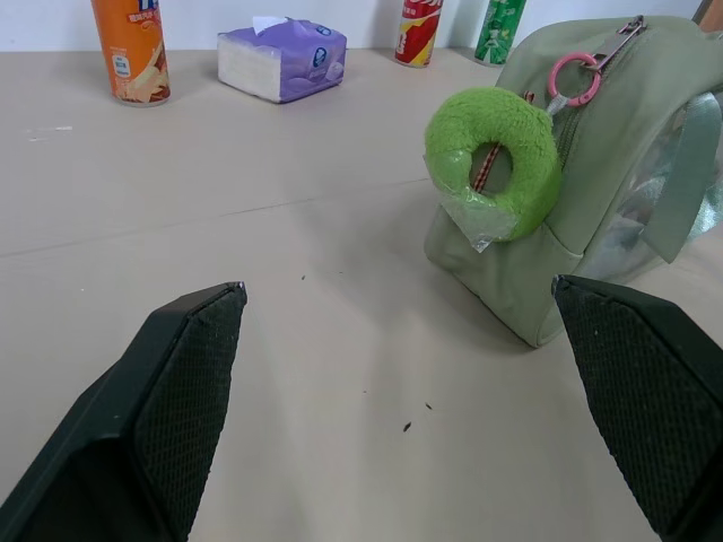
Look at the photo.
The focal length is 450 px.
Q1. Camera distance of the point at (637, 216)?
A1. 235 millimetres.

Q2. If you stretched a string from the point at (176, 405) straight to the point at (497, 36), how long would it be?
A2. 784 millimetres.

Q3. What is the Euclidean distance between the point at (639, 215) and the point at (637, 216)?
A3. 3 millimetres.

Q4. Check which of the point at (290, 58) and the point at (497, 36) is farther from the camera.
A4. The point at (497, 36).

